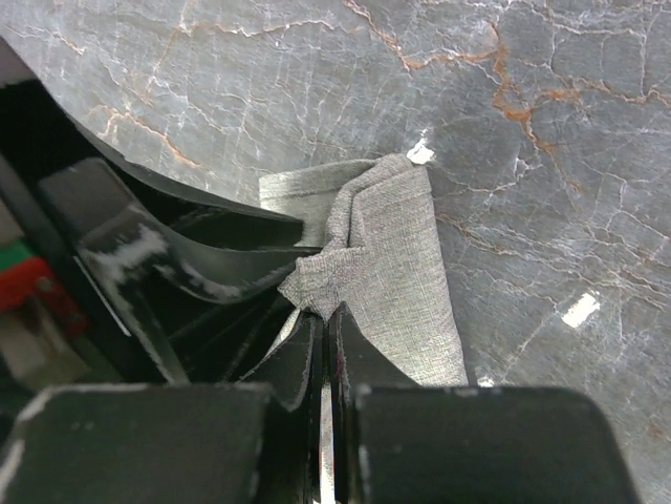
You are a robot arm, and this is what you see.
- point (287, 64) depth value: 20.2 cm.
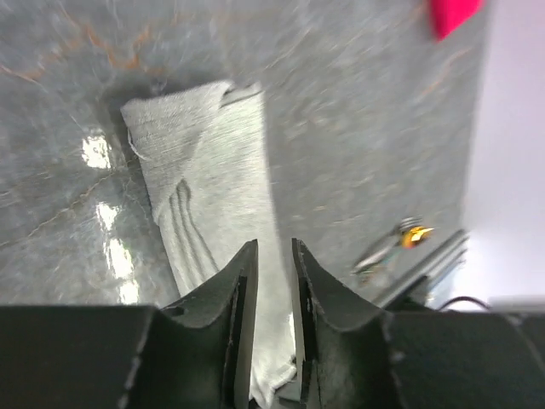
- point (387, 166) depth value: 41.6 cm.
